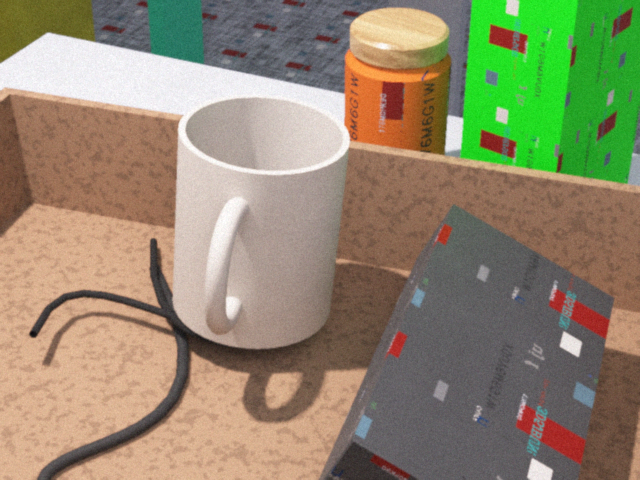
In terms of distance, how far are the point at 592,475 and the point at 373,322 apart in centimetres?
14.7

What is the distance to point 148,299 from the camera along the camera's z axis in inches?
26.60

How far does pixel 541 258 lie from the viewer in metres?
0.61

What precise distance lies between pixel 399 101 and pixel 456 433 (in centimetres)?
25.4

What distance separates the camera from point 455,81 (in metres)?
2.40

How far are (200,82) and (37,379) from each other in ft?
1.11

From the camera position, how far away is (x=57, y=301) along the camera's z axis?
2.113ft

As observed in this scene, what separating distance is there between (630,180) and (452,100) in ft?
5.41

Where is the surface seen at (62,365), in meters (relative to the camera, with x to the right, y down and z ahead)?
(-0.128, 0.062, 0.629)

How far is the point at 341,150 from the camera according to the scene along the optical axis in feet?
1.93

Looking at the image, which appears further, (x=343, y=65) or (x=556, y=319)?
(x=343, y=65)

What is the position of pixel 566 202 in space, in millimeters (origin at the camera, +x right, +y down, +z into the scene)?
(126, -19, 647)

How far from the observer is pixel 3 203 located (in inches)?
28.86

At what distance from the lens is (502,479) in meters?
0.49

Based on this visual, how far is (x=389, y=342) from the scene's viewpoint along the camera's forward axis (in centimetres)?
53.8

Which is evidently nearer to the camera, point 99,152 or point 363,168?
point 363,168

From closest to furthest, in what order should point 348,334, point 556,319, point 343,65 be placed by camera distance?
point 556,319, point 348,334, point 343,65

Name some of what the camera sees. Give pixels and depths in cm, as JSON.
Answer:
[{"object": "jar", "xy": [398, 80], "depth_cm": 69.5}]
